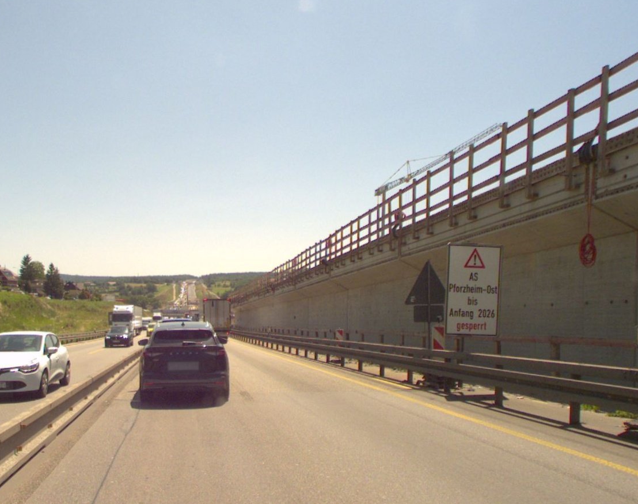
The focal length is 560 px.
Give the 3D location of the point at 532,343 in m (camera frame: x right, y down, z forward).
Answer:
(5.42, 2.52, 16.80)

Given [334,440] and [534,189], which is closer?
[334,440]

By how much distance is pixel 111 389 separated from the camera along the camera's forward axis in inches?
489

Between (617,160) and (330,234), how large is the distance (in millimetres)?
20078

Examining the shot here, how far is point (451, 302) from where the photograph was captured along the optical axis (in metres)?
13.3

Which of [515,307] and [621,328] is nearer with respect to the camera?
[621,328]

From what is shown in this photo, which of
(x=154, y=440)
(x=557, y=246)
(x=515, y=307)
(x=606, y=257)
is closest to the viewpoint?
(x=154, y=440)

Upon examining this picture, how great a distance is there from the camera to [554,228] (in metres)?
15.2

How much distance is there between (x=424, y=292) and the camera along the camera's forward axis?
48.7ft

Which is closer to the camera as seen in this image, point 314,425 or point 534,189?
point 314,425

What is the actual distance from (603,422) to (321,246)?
84.1 feet

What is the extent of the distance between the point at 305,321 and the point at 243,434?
118ft

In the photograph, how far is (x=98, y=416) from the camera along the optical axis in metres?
8.61

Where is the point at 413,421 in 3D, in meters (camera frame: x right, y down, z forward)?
(1.35, 2.56, 8.87)

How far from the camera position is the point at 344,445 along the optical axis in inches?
281

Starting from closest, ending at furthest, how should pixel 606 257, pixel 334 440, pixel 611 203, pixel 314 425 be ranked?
pixel 334 440
pixel 314 425
pixel 611 203
pixel 606 257

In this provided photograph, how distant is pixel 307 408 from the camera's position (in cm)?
1001

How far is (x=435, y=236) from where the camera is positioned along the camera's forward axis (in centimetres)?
2020

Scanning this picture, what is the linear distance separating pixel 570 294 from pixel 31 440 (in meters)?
13.3

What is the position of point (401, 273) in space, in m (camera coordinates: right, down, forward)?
(3.12, 0.99, 24.97)

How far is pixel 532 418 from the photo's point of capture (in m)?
9.60

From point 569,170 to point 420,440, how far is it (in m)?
8.36

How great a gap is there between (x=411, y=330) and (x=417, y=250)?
118 inches
